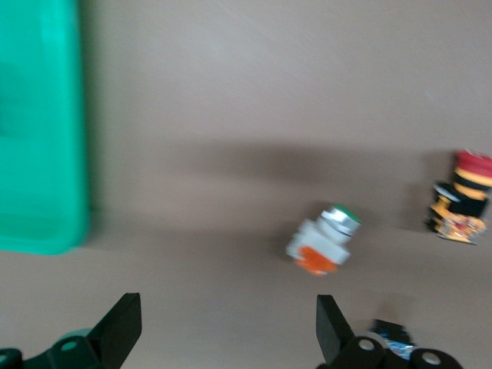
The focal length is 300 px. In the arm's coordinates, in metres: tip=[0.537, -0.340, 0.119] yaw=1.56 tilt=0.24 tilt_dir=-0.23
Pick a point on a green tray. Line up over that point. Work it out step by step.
Green tray: at (43, 178)
Going straight down, the gripper lands at: (244, 211)
Offset right in the image ≈ -0.191 m
Offset up in the image ≈ 0.033 m
Image right, in the arm's axes = (cos(yaw), sin(yaw)) = (cos(1.56), sin(1.56)) = (0.011, 1.000)
Image up, in the arm's axes = (-sin(yaw), cos(yaw)) = (-1.000, 0.011)
Move = offset right * image right + offset up * image up = -0.191 * (0.011, 1.000) + 0.033 * (-1.000, 0.011) = (-0.035, -0.191) m
New position = tip + move = (0.537, -0.340) + (-0.035, -0.191) = (0.502, -0.531) m
Length of the move = sqrt((-0.035)^2 + (-0.191)^2) = 0.194 m
Already lined up (within 0.02 m)? 0.194 >= 0.02, so no
